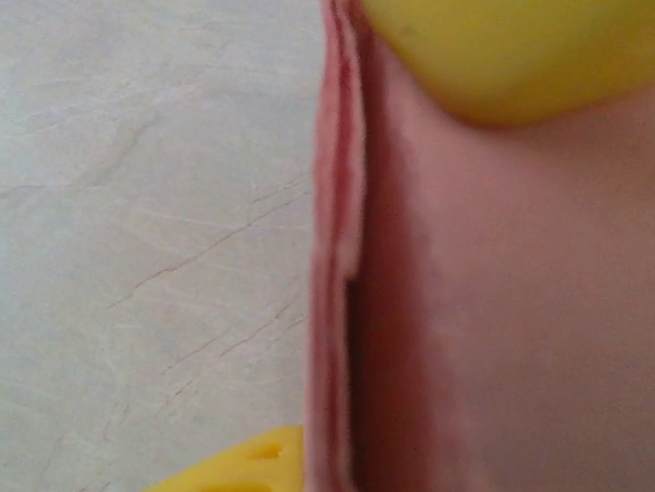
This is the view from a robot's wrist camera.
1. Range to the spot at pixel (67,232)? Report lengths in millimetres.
149
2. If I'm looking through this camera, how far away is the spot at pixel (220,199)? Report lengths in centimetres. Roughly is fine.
16
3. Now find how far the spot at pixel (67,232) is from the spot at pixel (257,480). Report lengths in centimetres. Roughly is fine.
11
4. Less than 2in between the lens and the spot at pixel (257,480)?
no
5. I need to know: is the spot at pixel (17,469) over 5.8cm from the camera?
yes
